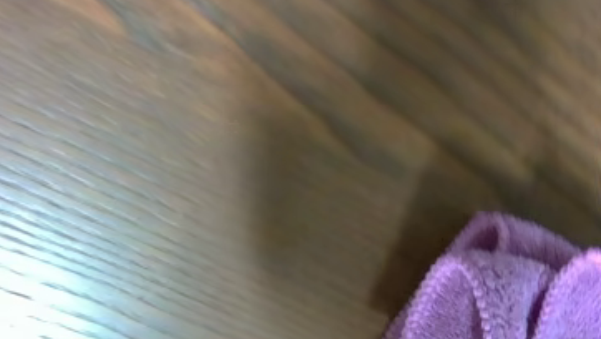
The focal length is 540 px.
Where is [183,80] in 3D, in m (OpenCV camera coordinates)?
(-0.034, -0.026, 0.171)

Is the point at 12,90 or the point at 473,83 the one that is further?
the point at 473,83

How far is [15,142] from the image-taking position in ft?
0.54

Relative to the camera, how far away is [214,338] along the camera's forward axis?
176 mm

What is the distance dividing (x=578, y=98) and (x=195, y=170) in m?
0.14

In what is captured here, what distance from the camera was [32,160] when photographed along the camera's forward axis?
0.16 metres

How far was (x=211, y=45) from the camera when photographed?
0.17m

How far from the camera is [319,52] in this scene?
178 millimetres

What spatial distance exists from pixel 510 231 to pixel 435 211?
0.102 feet

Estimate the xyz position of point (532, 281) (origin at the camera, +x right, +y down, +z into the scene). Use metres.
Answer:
(0.068, 0.033, 0.150)

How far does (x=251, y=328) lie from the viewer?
178 mm

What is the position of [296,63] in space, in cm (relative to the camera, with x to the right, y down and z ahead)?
(-0.1, -3.4, 17.6)

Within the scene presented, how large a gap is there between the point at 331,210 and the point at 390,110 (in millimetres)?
39

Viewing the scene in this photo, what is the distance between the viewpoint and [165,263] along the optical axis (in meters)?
0.17

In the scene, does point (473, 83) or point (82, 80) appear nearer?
point (82, 80)

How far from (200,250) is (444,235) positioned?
3.29 inches

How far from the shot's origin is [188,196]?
17.2 centimetres

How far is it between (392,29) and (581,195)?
0.10 metres

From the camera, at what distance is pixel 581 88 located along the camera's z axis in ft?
0.65

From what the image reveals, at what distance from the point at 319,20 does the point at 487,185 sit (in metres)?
0.08
